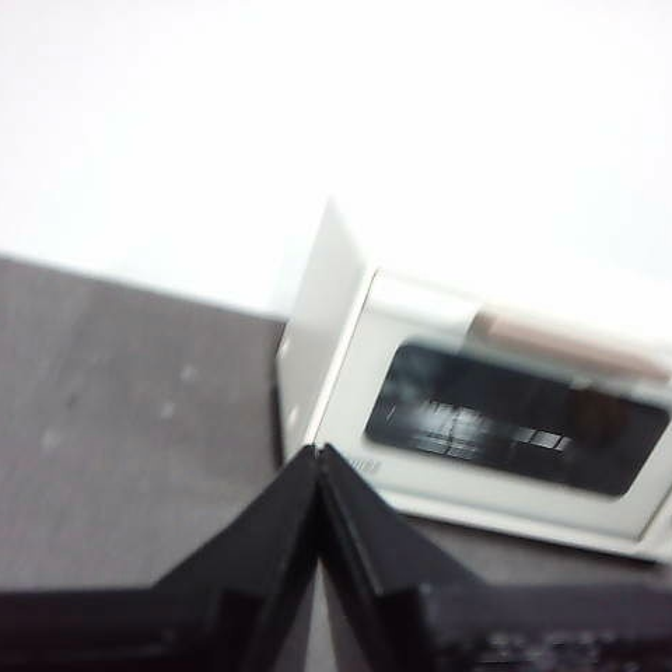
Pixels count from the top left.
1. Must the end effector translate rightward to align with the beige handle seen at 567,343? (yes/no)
Yes
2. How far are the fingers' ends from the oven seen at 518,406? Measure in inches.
The straight-line distance between the gripper tips and the oven seen at 518,406 is 14.4 inches.
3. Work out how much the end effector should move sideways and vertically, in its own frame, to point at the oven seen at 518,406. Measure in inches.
The sideways and vertical offset from the gripper's axis to the oven seen at 518,406 is 5.7 inches right and 5.4 inches down.
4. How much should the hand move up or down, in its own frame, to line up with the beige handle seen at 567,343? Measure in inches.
For the arm to point straight at the beige handle seen at 567,343, its up/down shift in the end effector's frame is 3.1 inches down.
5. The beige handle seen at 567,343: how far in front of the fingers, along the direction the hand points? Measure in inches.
The axial distance from the jaws to the beige handle seen at 567,343 is 11.2 inches.
